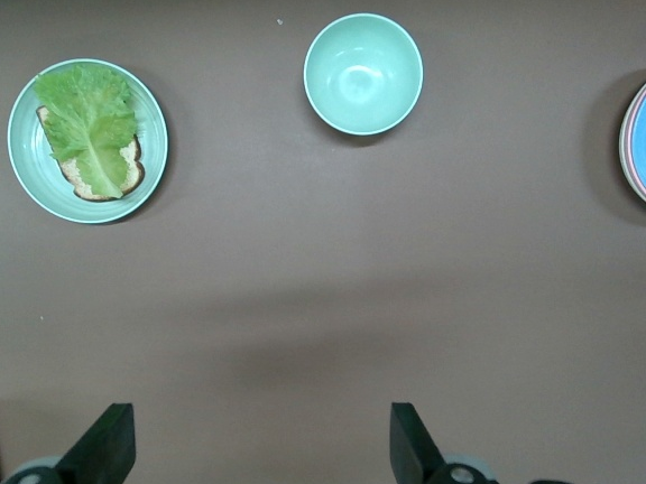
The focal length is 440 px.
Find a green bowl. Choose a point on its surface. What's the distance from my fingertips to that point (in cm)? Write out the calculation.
Where the fingertips would meet: pixel (263, 413), depth ~ 16.4 cm
Green bowl: pixel (362, 73), depth ~ 52.9 cm
Forward = object depth - fingertip depth = 52.9 - 16.4 = 36.5 cm
Right of the fingertips ~ 9.8 cm
Down from the fingertips ~ -27.7 cm
Straight-line distance = sqrt(forward**2 + right**2 + down**2) = sqrt(36.5**2 + 9.8**2 + (-27.7)**2) = 46.9 cm
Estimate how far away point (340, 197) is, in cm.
55.6
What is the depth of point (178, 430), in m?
0.589
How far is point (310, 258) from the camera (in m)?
0.563
